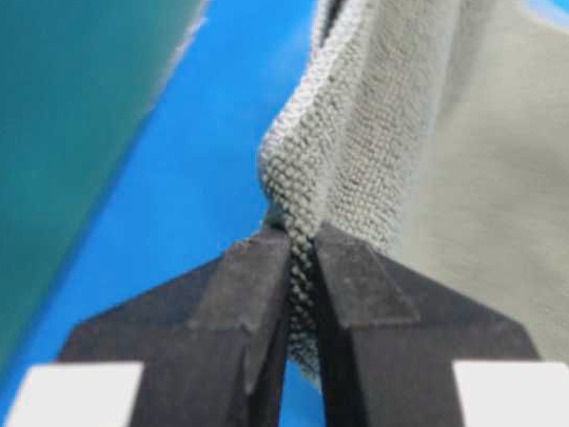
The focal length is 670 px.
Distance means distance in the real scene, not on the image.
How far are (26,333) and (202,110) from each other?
12.9 cm

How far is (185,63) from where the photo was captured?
333 millimetres

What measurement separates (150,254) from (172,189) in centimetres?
3.2

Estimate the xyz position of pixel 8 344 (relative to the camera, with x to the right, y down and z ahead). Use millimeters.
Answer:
(-119, 57, 290)

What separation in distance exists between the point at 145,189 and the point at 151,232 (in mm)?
22

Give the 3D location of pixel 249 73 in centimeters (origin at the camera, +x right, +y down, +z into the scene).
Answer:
(-1.7, -6.8, 32.5)

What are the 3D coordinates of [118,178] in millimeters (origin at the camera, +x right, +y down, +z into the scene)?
(-77, -16, 313)

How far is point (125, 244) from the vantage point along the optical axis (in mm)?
300

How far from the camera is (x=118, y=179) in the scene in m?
0.313

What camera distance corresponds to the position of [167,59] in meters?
0.325

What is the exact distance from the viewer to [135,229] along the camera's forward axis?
0.992 ft

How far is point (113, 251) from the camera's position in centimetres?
29.9

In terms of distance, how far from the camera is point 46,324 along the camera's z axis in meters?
0.291

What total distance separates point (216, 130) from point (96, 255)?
0.079 metres

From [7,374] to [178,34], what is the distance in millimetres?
174

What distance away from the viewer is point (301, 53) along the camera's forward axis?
0.322 metres

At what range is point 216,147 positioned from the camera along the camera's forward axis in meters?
0.312
